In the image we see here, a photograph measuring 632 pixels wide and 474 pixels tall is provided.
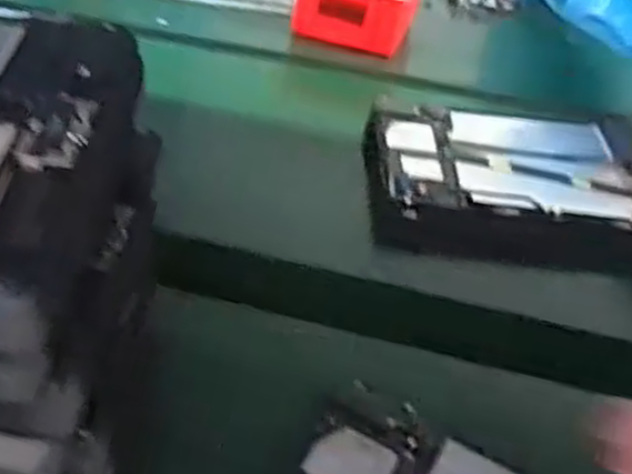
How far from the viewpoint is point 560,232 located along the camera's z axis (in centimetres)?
66.5

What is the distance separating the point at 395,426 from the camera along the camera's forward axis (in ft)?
1.579

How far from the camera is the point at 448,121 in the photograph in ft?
2.424

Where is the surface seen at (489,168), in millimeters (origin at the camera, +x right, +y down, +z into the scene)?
(138, -58, 699)

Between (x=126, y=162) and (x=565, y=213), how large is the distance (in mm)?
423

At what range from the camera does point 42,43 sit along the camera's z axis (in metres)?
0.311

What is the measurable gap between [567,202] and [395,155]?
5.29 inches

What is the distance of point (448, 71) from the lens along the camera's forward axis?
3.735ft

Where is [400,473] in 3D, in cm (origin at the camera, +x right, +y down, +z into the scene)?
(4.3, 12.9, 46.2)

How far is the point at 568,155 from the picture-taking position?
2.395 feet

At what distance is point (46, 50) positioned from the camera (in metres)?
0.307

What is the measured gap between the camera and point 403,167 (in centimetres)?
67.6

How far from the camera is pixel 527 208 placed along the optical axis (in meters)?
0.665

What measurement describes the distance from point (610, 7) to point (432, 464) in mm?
494

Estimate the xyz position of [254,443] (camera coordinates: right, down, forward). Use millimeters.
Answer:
(-36, 115, 456)
